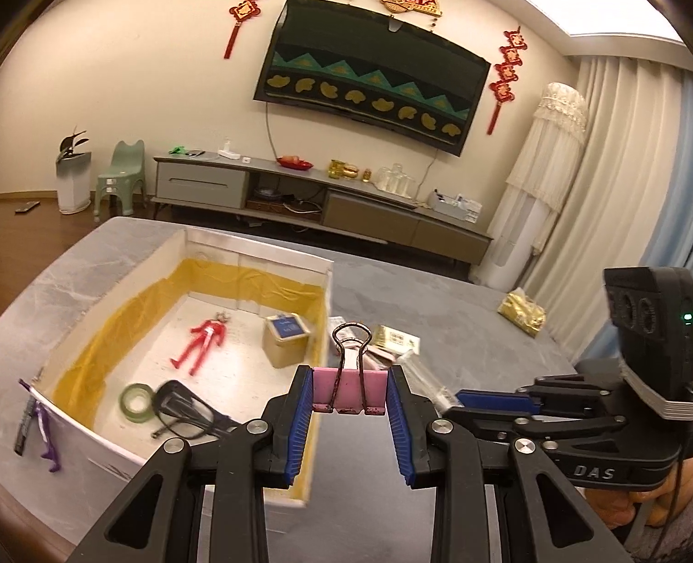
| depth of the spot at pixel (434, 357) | 45.6 cm. |
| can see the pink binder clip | Yes. |
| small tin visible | Yes. |
